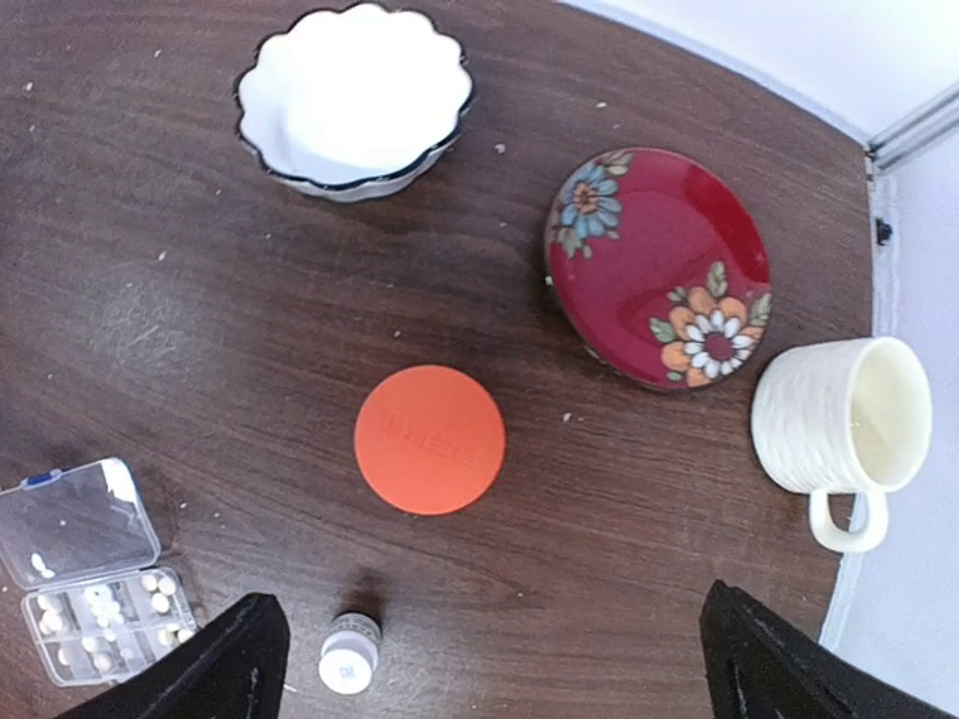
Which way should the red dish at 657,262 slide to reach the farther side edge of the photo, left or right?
left

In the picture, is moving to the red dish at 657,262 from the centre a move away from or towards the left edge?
away from

